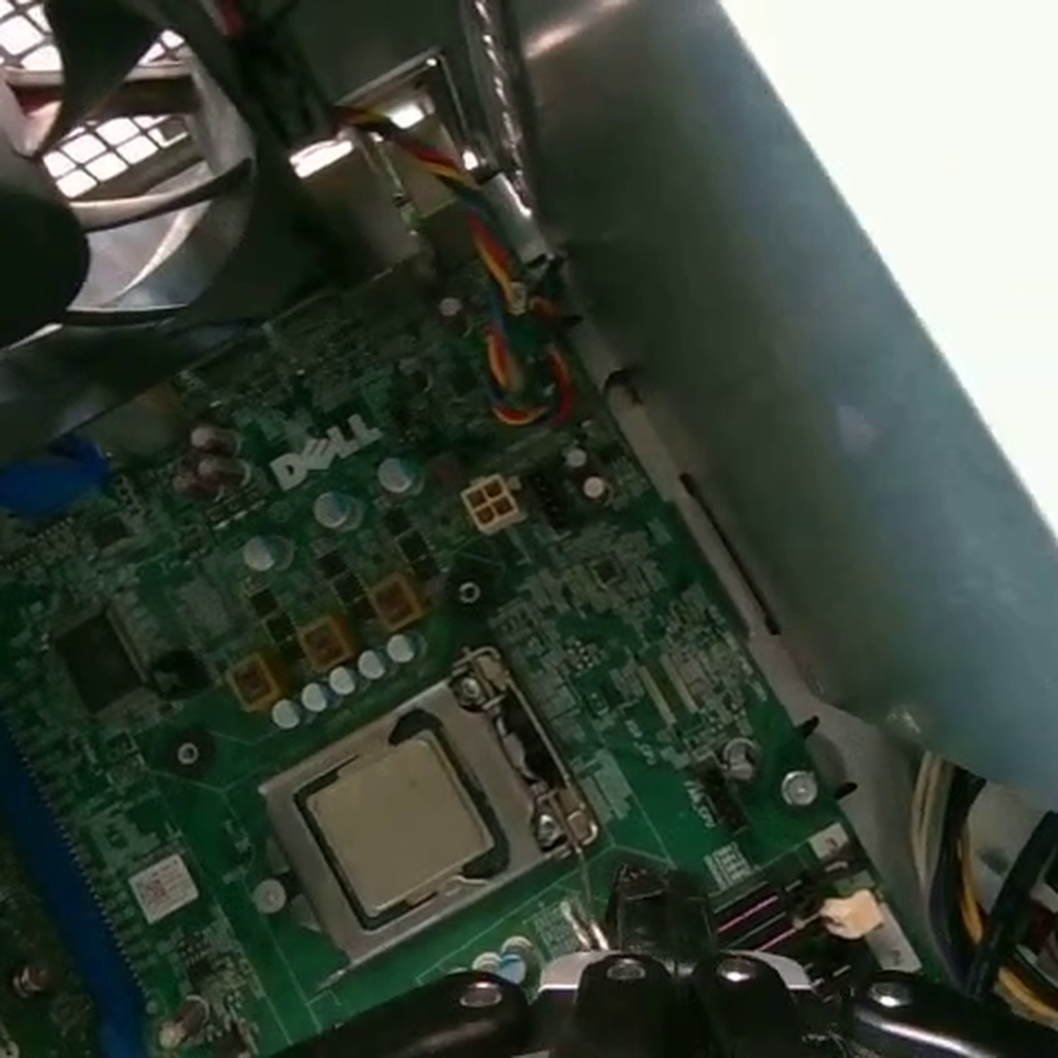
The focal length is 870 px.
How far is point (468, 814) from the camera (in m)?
0.195
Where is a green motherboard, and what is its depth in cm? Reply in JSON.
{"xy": [195, 651], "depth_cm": 20.5}
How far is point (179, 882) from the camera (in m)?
0.201
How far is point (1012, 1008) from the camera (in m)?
0.187
